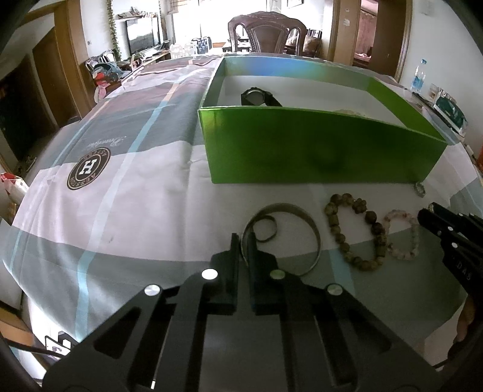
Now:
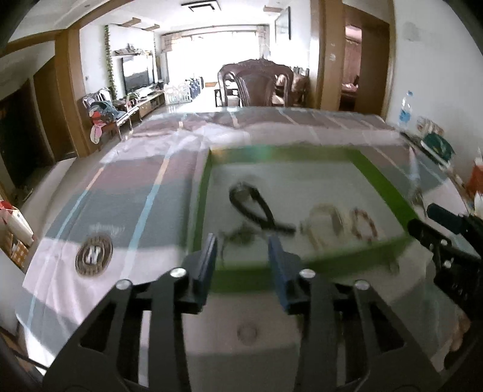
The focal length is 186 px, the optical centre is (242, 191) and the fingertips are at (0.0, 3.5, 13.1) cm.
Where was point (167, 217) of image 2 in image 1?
[174, 121]
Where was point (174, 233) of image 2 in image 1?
[180, 131]
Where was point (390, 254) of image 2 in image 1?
[414, 176]
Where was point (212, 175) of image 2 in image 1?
[225, 83]
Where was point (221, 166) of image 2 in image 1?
[234, 76]
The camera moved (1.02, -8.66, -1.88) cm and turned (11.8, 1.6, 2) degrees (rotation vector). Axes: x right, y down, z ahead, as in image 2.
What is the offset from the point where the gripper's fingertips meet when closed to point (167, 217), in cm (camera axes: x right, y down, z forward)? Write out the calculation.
Same point in image 1: (174, 121)
Lens distortion: too large to triangulate
Depth by eye: about 27.3 cm
Right of the camera: about -11.6 cm
Down from the camera: about 4.1 cm
Offset = (right, down, depth) - fingertips = (-11.6, 4.1, 27.3) - (0.0, 3.5, 13.1) = (-11.6, 0.6, 14.2) cm
Between the fingers? no
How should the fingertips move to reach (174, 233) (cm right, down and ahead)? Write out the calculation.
Same point in image 1: (180, 131)
Lens distortion: too large to triangulate
Depth by eye: about 24.8 cm
Right of the camera: about -9.7 cm
Down from the camera: about 6.0 cm
Offset = (right, down, depth) - fingertips = (-9.7, 6.0, 24.8) - (0.0, 3.5, 13.1) = (-9.7, 2.5, 11.7) cm
Between the fingers? no
